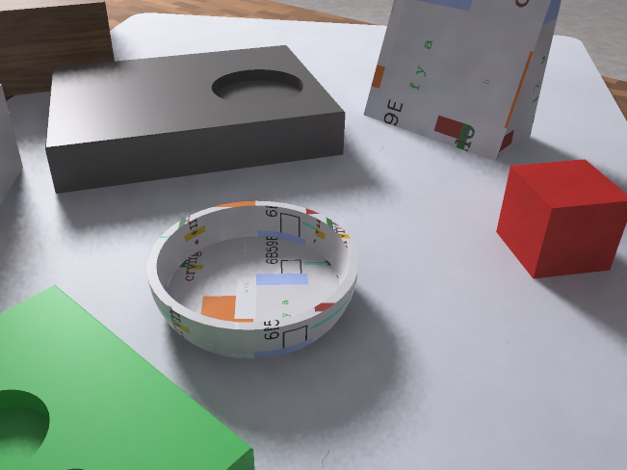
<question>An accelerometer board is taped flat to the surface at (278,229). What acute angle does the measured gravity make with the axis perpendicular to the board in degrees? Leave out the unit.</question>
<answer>73</answer>
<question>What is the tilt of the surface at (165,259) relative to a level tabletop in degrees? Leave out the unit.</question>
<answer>83</answer>
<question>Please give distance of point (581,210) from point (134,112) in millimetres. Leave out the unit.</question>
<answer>192</answer>
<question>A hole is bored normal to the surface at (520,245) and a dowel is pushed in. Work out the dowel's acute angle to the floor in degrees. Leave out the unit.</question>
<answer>0</answer>
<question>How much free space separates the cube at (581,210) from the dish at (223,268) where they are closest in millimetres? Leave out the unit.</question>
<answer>63</answer>
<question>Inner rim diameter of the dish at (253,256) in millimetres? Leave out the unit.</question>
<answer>63</answer>
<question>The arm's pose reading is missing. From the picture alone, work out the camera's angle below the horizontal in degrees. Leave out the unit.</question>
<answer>35</answer>
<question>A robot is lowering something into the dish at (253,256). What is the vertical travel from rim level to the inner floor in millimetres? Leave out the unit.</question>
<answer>12</answer>
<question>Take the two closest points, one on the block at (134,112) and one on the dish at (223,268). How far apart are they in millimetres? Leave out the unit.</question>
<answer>54</answer>
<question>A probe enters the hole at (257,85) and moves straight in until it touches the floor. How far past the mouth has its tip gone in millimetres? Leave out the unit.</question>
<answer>6</answer>
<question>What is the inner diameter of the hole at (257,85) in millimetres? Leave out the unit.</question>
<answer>46</answer>
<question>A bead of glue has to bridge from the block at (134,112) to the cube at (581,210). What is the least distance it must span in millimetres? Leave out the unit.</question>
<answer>85</answer>
